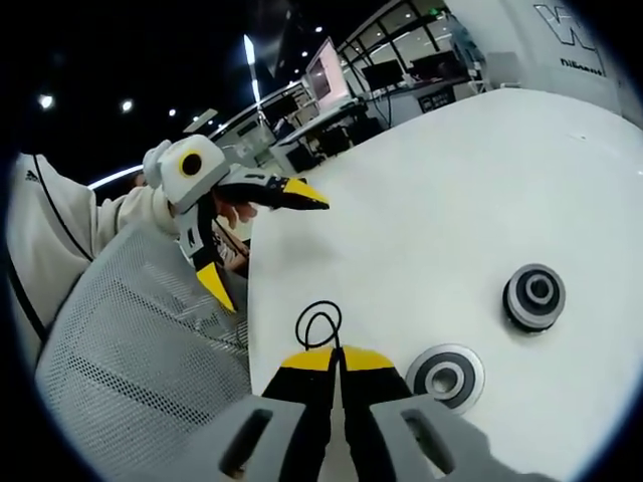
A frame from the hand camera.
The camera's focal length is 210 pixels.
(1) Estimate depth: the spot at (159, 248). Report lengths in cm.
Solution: 20.4 cm.
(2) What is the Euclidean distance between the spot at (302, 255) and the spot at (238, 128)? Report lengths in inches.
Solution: 216.5 in.
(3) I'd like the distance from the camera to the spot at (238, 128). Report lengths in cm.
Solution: 430.7 cm.
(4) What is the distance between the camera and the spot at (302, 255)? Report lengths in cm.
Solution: 25.1 cm.
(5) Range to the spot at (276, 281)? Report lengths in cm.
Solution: 23.8 cm.
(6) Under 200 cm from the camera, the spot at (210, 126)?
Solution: No.
